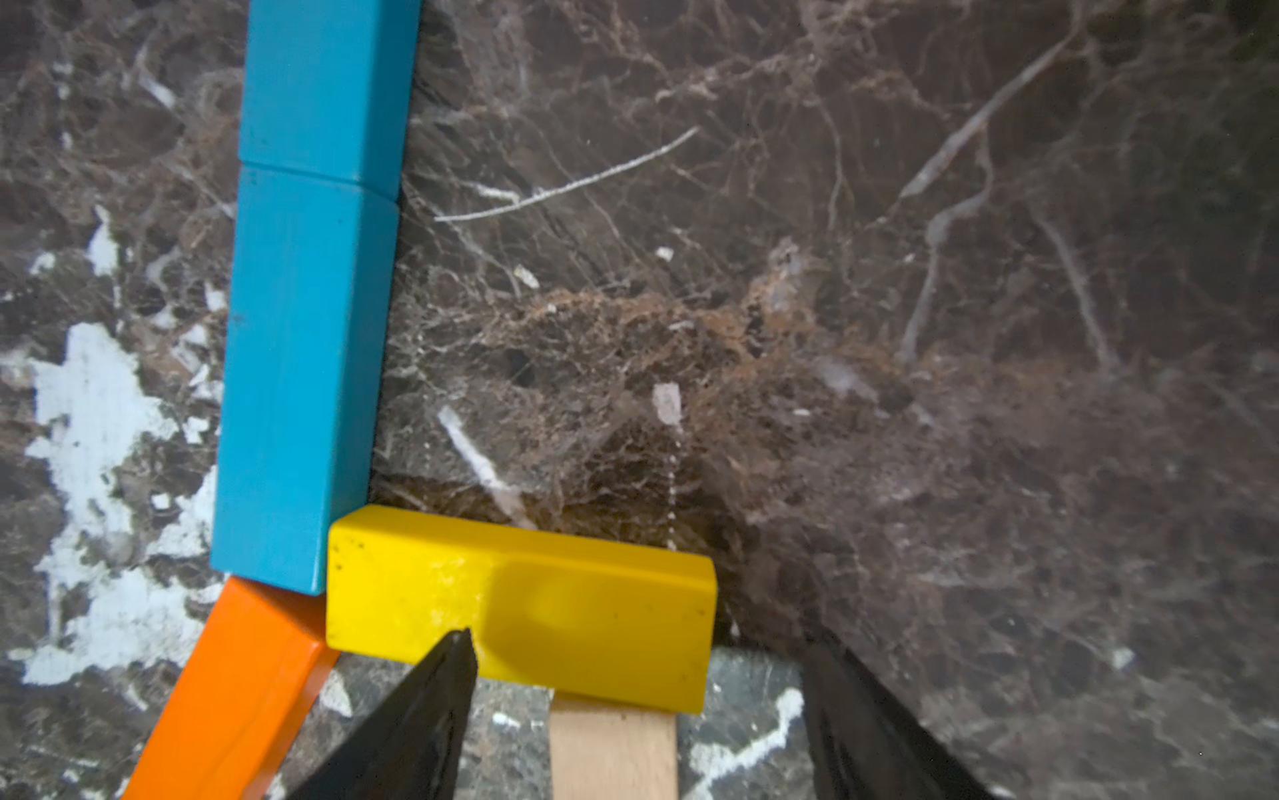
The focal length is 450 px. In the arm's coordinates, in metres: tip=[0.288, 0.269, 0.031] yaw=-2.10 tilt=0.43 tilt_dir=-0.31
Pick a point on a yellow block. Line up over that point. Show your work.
Yellow block: pixel (588, 618)
Where the gripper would land: (639, 644)
Error right in the picture ~ -0.012 m
Error up in the picture ~ 0.005 m
Picture right, in the arm's axes = (cos(yaw), sin(yaw)) = (cos(-2.10), sin(-2.10)) = (-0.505, -0.863)
Picture up, in the arm's axes = (-sin(yaw), cos(yaw)) = (0.863, -0.505)
Move = error right * picture right + error up * picture up = -0.012 * (-0.505, -0.863) + 0.005 * (0.863, -0.505) = (0.010, 0.008) m
New position = tip + move = (0.288, 0.269) + (0.010, 0.008) = (0.298, 0.277) m
Distance to move = sqrt(0.010**2 + 0.008**2) = 0.013 m
Lined up to begin with (within 0.02 m)? 0.013 < 0.02, so yes
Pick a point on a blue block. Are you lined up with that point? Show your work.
Blue block: pixel (317, 229)
Where the gripper would land: (639, 644)
Error right in the picture ~ -0.071 m
Error up in the picture ~ 0.084 m
Picture right, in the arm's axes = (cos(yaw), sin(yaw)) = (cos(-2.10), sin(-2.10)) = (-0.505, -0.863)
Picture up, in the arm's axes = (-sin(yaw), cos(yaw)) = (0.863, -0.505)
Move = error right * picture right + error up * picture up = -0.071 * (-0.505, -0.863) + 0.084 * (0.863, -0.505) = (0.108, 0.019) m
New position = tip + move = (0.288, 0.269) + (0.108, 0.019) = (0.396, 0.288) m
Distance to move = sqrt(0.108**2 + 0.019**2) = 0.110 m
Lined up (within 0.02 m)? 0.110 >= 0.02, so no
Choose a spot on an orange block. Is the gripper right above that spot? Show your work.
Orange block: pixel (260, 665)
Where the gripper would land: (639, 644)
Error right in the picture ~ -0.095 m
Error up in the picture ~ -0.012 m
Picture right, in the arm's axes = (cos(yaw), sin(yaw)) = (cos(-2.10), sin(-2.10)) = (-0.505, -0.863)
Picture up, in the arm's axes = (-sin(yaw), cos(yaw)) = (0.863, -0.505)
Move = error right * picture right + error up * picture up = -0.095 * (-0.505, -0.863) + (-0.012) * (0.863, -0.505) = (0.038, 0.088) m
New position = tip + move = (0.288, 0.269) + (0.038, 0.088) = (0.326, 0.357) m
Distance to move = sqrt(0.038**2 + 0.088**2) = 0.096 m
Lined up (within 0.02 m)? 0.096 >= 0.02, so no
